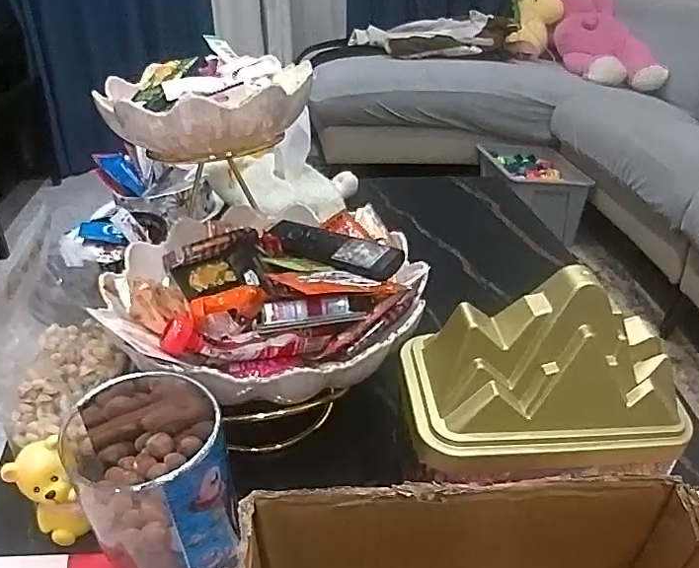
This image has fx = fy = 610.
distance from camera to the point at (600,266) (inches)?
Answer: 64.2 in
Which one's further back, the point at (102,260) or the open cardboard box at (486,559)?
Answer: the point at (102,260)
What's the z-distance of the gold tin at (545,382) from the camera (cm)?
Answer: 36.0 cm
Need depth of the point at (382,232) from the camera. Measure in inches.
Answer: 22.8 in
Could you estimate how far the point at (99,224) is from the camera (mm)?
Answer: 700 mm
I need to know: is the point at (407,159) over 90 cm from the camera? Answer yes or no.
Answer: yes
